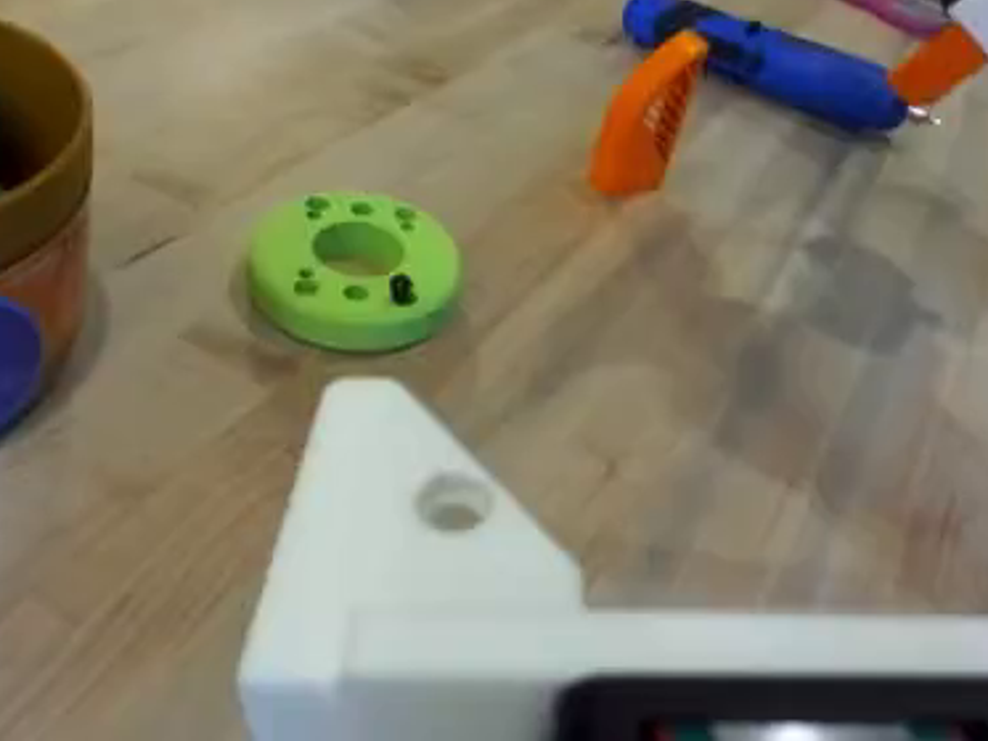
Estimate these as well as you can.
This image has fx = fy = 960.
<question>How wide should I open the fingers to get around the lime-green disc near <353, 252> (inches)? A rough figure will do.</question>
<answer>My estimate is 3 inches.</answer>
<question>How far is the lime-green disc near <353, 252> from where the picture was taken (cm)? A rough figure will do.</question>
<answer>42 centimetres or so.</answer>
